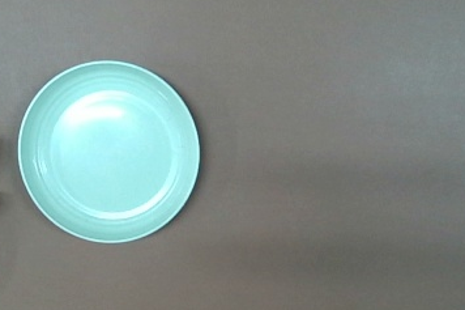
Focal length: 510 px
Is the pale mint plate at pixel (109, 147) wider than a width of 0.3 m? no
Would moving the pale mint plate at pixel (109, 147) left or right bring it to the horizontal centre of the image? right
